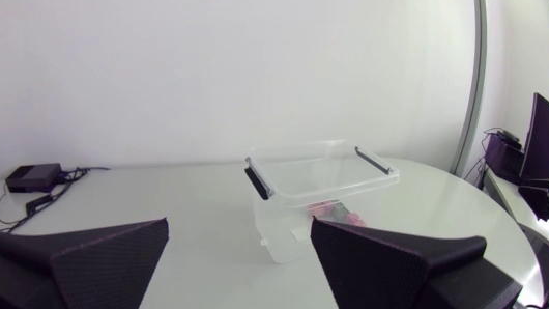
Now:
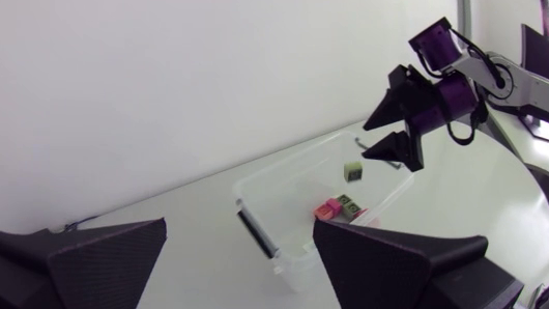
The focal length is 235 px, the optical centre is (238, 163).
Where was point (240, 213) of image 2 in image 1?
[248, 169]
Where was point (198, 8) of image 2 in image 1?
[251, 19]
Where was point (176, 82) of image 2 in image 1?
[218, 73]
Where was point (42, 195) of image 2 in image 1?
[66, 135]
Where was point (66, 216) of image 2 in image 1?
[80, 159]
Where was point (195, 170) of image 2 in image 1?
[210, 155]
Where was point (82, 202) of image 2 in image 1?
[100, 153]
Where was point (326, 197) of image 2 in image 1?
[322, 198]
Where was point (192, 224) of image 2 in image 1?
[195, 194]
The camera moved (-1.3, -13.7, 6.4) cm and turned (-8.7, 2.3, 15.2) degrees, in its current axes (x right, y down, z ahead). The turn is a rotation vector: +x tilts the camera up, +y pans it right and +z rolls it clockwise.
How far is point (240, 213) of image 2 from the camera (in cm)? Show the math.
Match in image 1: (248, 169)
Lens distortion: small
Corrected for the turn = (248, 169) rotated by (8.7, -2.3, -15.2) degrees = (235, 132)
Disparity in y = 132 − 213 = -81 px
Pixels from centre = 132 − 163 = -31 px
Depth = (focal length × move down − pixels from centre × move ahead) / disparity = (235 × (-13.7) − (-31) × 6.4) / (-81) = (-3219.5 − (-198.4)) / (-81) = -3021.1 / (-81) = 37.3 cm
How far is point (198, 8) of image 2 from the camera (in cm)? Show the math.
Match in image 1: (251, 19)
Lens distortion: too large to triangulate
Depth ≈ 47.6 cm
